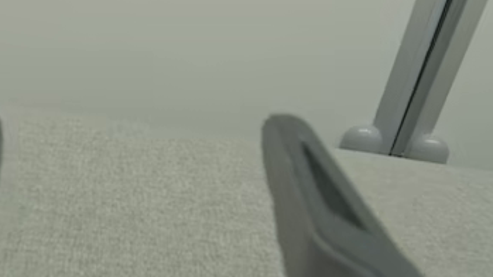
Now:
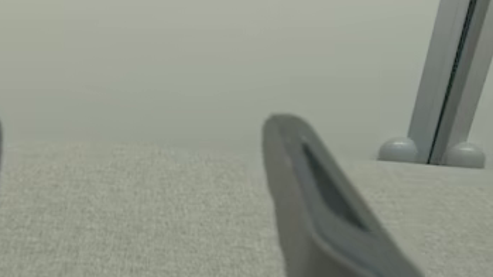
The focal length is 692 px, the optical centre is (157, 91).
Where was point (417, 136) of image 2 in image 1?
[383, 124]
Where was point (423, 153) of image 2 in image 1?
[386, 142]
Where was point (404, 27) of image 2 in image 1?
[381, 12]
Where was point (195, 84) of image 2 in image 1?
[159, 55]
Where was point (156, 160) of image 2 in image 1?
[114, 135]
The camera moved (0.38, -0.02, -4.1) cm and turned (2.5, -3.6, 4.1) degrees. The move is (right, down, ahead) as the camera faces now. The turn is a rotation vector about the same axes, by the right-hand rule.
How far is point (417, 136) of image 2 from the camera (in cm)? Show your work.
Match in image 1: (383, 124)
Lens distortion: small
Without the rotation = (383, 124) rotated by (-2.5, 3.6, -4.1) degrees = (436, 137)
Parallax in x = 436 − 417 = 19 px
Pixels from centre = 436 − 157 = 279 px
Depth = (focal length × move right − pixels from centre × move ahead) ÷ parallax = (692 × 0.38 − 279 × (-4.1)) ÷ 19 = (262.96 − (-1143.9)) ÷ 19 = 1406.86 ÷ 19 = 74.0 cm
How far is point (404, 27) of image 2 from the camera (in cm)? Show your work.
Match in image 1: (381, 12)
Lens distortion: small
Without the rotation = (381, 12) rotated by (-2.5, 3.6, -4.1) degrees = (424, 23)
Parallax in x = 424 − 404 = 20 px
Pixels from centre = 424 − 157 = 267 px
Depth = (focal length × move right − pixels from centre × move ahead) ÷ parallax = (692 × 0.38 − 267 × (-4.1)) ÷ 20 = (262.96 − (-1094.7)) ÷ 20 = 1357.66 ÷ 20 = 67.9 cm
